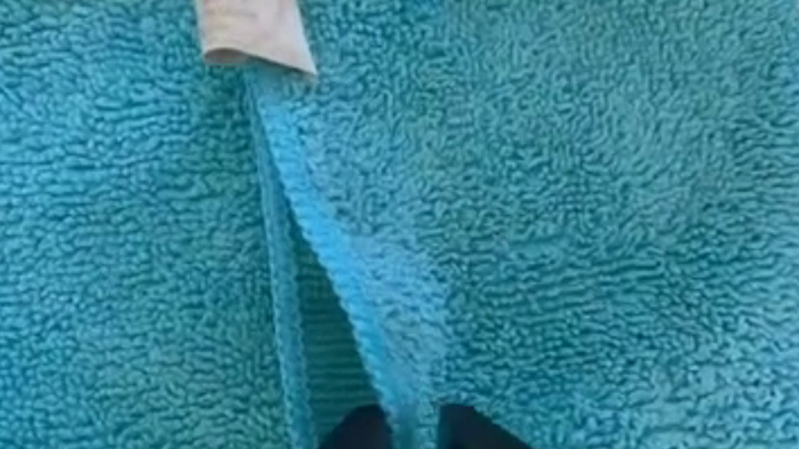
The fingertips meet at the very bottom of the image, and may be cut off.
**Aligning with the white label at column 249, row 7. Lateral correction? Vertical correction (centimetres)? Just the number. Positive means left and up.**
(3, 6)

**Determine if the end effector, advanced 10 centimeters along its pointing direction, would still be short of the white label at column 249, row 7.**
No

